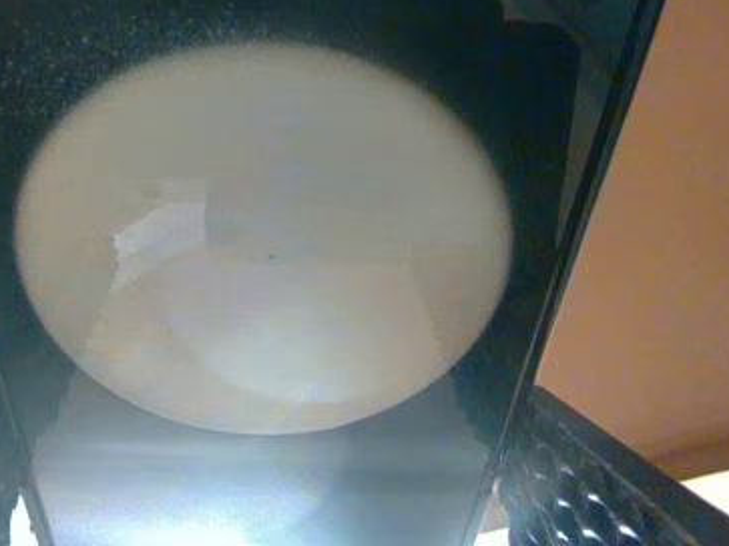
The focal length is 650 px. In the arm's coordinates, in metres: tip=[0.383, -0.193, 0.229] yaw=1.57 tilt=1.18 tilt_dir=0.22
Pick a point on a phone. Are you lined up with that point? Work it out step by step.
Phone: pixel (266, 41)
Where the gripper would land, going straight down: (263, 416)
Error right in the picture ≈ 0.022 m
Error up in the picture ≈ 0.035 m
Picture right, in the arm's axes = (cos(yaw), sin(yaw)) = (cos(1.57), sin(1.57)) = (0.001, 1.000)
Picture up, in the arm's axes = (-sin(yaw), cos(yaw)) = (-1.000, 0.001)
Move = error right * picture right + error up * picture up = 0.022 * (0.001, 1.000) + 0.035 * (-1.000, 0.001) = (-0.035, 0.022) m
Target = tip + move = (0.383, -0.193) + (-0.035, 0.022) = (0.348, -0.171) m
Distance to move = sqrt((-0.035)^2 + 0.022^2) = 0.041 m
Lined up (within 0.02 m)? 0.041 >= 0.02, so no
